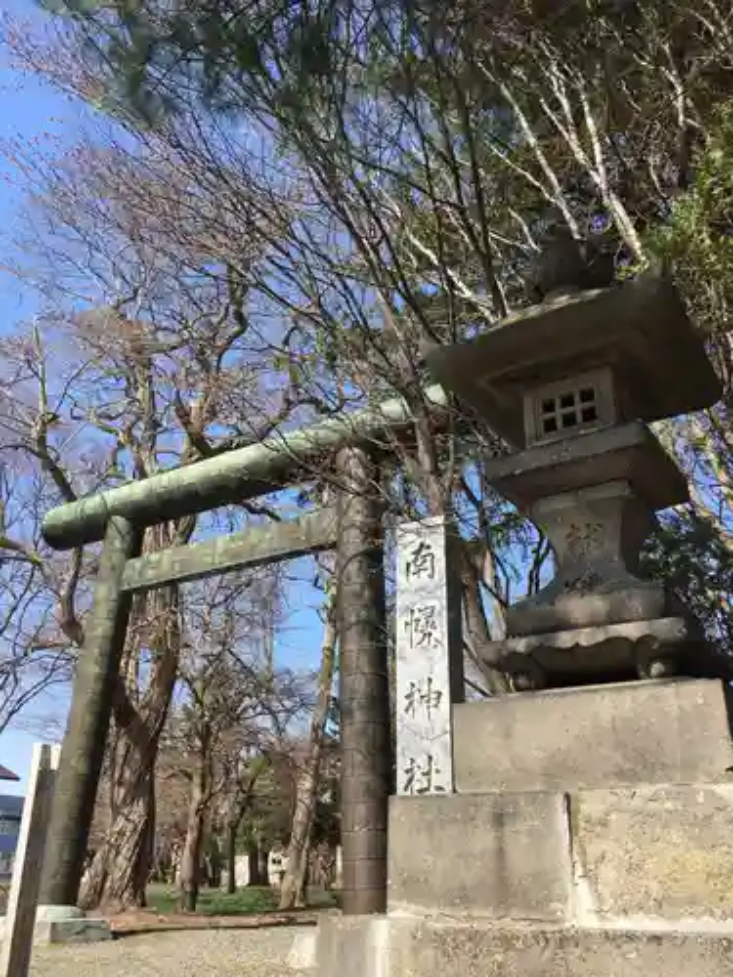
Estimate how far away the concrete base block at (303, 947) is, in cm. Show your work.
Edge pixels: (301, 931), (301, 971)
True span ≈ 29.5 cm
Span in the image = 971 - 931 = 40 px
Focal length ≈ 840 px
Depth = focal length · true span / span in the image = 840 · 29.5 / 40 = 619.5 cm
